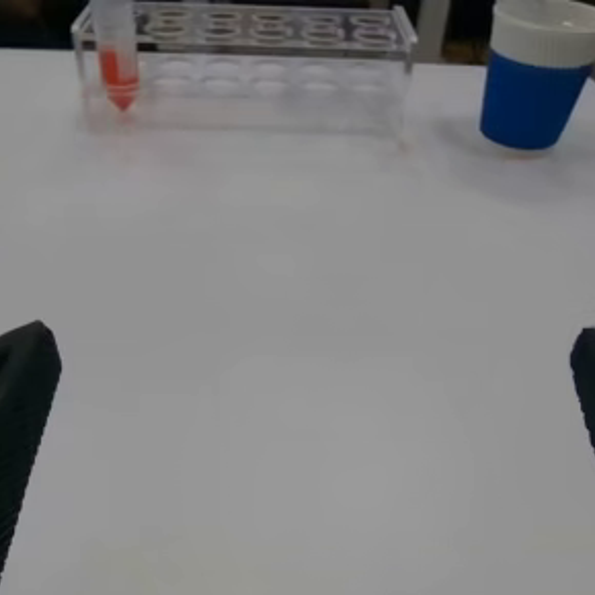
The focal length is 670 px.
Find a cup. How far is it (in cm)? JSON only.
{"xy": [550, 31], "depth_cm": 41.9}
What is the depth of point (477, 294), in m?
0.373
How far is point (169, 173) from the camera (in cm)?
46.1
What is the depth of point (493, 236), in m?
0.415
